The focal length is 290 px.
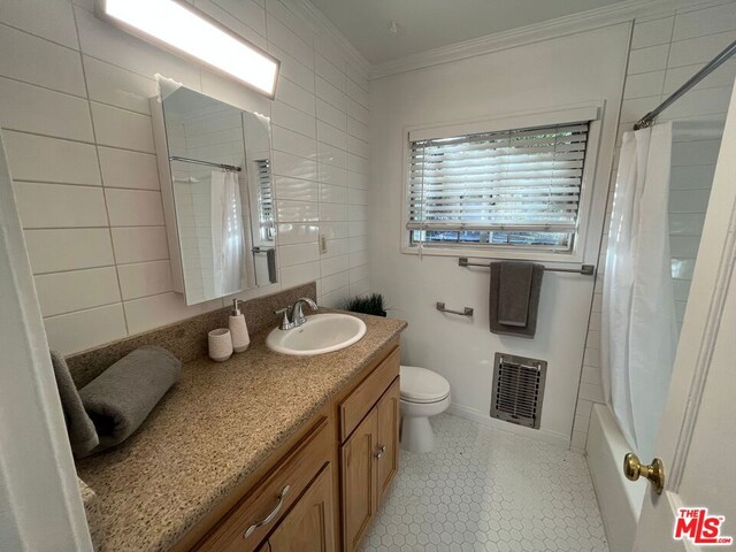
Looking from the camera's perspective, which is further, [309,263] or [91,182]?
[309,263]

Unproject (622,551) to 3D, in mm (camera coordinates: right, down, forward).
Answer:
(989, 1070, 1140)

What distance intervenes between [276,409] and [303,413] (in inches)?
2.9

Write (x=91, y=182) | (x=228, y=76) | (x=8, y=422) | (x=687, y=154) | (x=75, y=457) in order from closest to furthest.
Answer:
(x=8, y=422)
(x=75, y=457)
(x=91, y=182)
(x=228, y=76)
(x=687, y=154)

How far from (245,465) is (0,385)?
1.51ft

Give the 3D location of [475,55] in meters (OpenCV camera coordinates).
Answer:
(0.60, -1.24, 1.65)

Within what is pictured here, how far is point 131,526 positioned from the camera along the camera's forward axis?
1.55 feet

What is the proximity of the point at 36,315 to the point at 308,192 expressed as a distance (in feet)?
4.39

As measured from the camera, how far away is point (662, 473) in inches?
21.6

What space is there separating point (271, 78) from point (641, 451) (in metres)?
2.18

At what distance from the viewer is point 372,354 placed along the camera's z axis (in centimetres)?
106

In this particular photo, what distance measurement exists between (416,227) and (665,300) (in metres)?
1.26

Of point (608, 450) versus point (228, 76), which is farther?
point (608, 450)

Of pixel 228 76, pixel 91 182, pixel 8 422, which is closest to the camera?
pixel 8 422

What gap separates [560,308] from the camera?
5.46 ft

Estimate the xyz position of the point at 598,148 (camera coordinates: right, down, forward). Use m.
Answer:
(1.16, -0.64, 1.48)

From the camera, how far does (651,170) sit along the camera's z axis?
1.20 meters

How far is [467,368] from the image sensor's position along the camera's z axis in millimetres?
1969

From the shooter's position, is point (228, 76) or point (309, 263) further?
point (309, 263)

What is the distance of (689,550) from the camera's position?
1.51 feet

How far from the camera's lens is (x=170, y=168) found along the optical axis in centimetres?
89

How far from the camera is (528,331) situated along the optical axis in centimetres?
169

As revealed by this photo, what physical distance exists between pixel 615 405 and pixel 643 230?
0.80m
